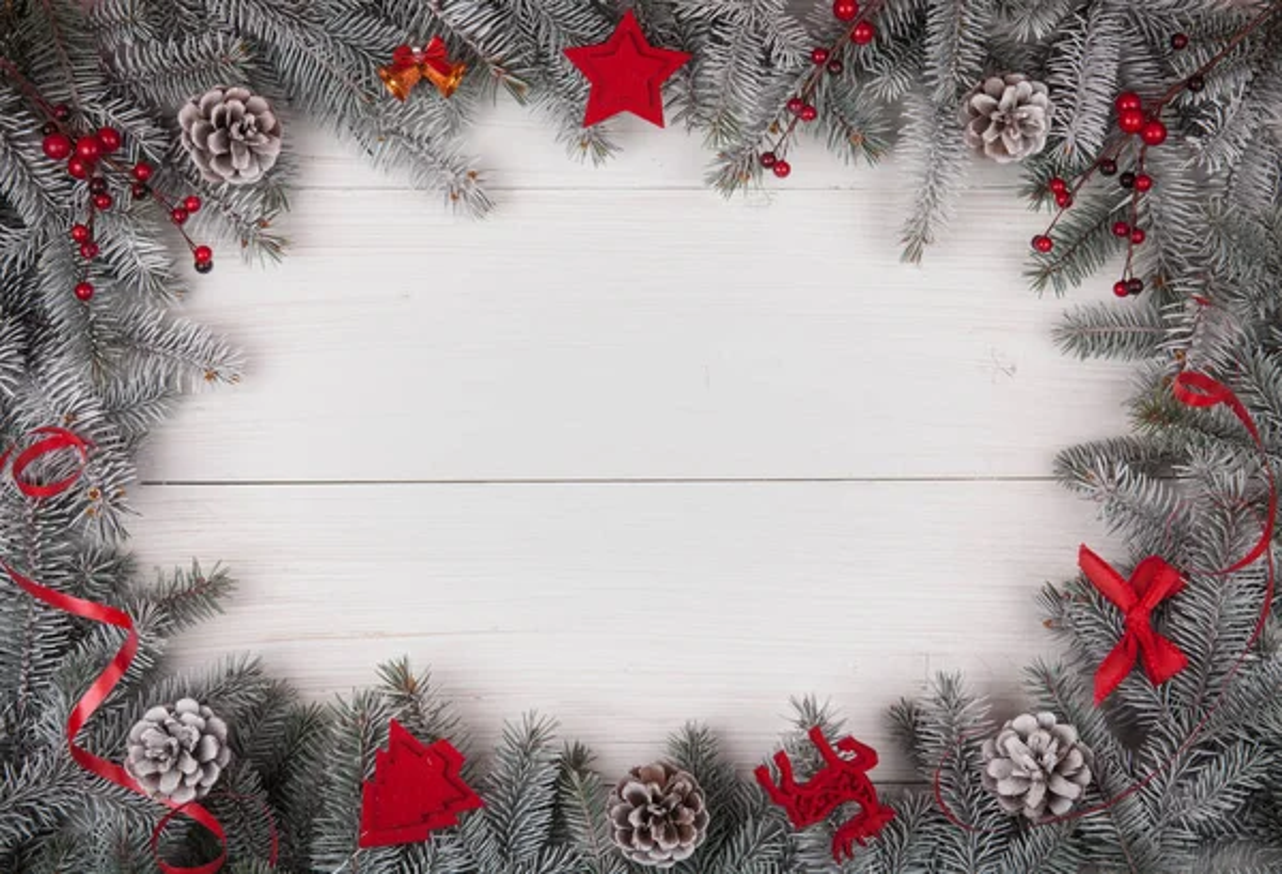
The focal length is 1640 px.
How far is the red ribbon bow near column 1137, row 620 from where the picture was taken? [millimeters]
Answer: ~780 mm
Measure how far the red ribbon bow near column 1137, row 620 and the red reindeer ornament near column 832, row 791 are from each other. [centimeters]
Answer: ~16.7 cm
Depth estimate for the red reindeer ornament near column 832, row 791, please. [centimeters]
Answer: ~76.4 cm
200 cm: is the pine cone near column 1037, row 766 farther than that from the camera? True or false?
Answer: False
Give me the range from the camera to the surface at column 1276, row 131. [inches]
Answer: ~31.8 in
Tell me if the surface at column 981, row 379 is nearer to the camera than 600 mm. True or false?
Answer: False
